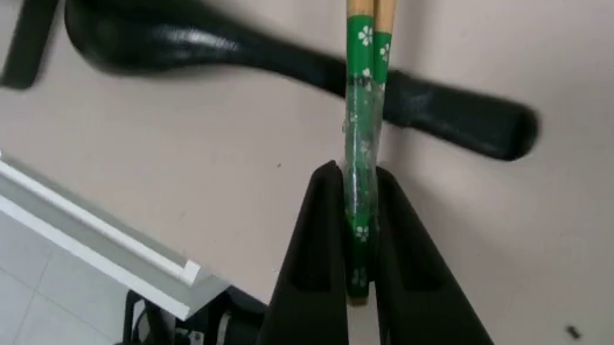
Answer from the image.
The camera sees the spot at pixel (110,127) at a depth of 15.8 centimeters.
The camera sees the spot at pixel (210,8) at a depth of 12.4 centimeters.
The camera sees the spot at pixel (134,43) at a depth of 12.9 centimeters.
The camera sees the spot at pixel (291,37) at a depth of 14.1 centimeters.
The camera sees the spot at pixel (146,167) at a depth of 15.6 centimeters.
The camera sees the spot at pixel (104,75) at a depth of 15.8 centimeters.
